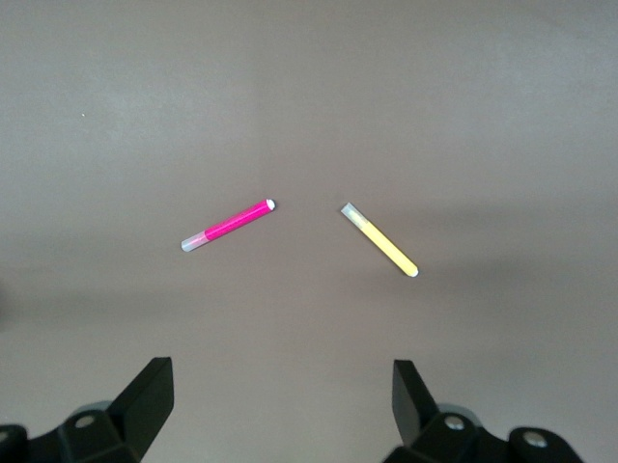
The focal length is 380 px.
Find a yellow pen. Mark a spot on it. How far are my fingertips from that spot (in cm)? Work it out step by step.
Where the fingertips would meet: at (286, 368), depth ≈ 16.4 cm
Yellow pen: at (351, 211), depth ≈ 48.4 cm
Ahead = object depth - fingertip depth = 48.4 - 16.4 = 32.0 cm
Right of the fingertips ≈ 6.2 cm
Down from the fingertips ≈ -8.7 cm
Total distance = √(ahead² + right² + down²) = √(32.0² + 6.2² + (-8.7)²) = 33.7 cm
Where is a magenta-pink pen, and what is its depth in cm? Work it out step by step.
Pixel: (265, 206)
Opposite edges: (182, 248), (273, 202)
Size in pixels = √((273 - 182)² + (248 - 202)²) = 102 px
Actual size ≈ 13.9 cm
Distance = focal length × actual size / size in pixels = 380 × 13.9 / 102 = 51.8 cm
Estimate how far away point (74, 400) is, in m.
0.55
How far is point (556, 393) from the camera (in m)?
0.55
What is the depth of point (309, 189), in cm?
48.3
